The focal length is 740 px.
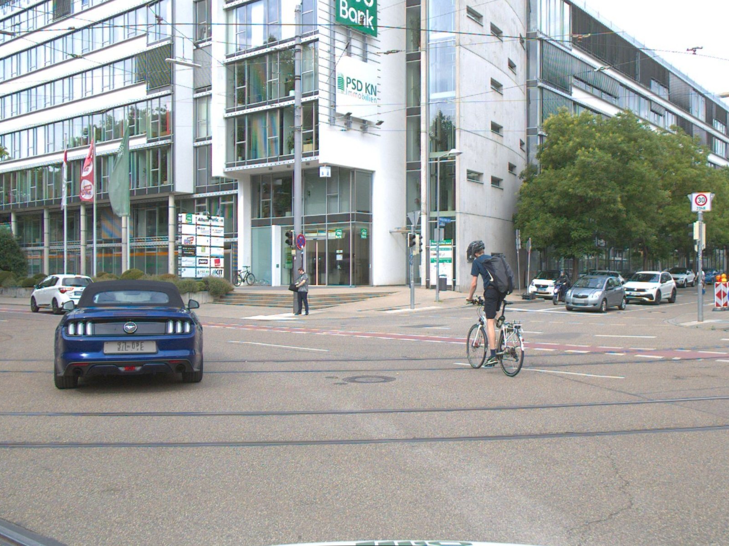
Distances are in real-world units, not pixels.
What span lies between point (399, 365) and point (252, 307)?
70.4 ft

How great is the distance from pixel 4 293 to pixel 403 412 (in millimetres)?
45339

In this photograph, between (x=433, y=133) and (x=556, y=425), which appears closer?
(x=556, y=425)

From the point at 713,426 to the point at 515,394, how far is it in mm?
2508

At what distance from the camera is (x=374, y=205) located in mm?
42517

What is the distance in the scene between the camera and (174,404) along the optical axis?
8617mm

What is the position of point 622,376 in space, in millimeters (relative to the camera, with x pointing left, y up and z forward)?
(-3769, -1446, 10709)

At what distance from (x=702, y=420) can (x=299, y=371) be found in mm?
5959

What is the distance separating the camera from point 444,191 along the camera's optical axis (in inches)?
1702

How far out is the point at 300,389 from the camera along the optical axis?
958cm

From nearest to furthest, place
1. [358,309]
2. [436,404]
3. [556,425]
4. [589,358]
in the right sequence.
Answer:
[556,425]
[436,404]
[589,358]
[358,309]

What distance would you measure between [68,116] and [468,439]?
2266 inches

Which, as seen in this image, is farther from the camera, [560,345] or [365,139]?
[365,139]

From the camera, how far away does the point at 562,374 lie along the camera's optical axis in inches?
431

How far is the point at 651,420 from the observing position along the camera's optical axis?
7481mm

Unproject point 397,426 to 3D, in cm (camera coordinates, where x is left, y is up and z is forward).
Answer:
(-33, -144, 727)

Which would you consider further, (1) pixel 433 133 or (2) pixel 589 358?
(1) pixel 433 133

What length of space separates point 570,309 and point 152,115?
31958 millimetres

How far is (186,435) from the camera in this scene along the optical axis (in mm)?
6983

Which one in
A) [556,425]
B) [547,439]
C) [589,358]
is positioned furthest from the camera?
[589,358]

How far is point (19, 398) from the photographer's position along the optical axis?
899 cm

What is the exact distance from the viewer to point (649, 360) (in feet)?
41.7

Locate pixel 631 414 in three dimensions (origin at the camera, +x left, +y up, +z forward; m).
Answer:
(-2.82, -1.43, 7.75)
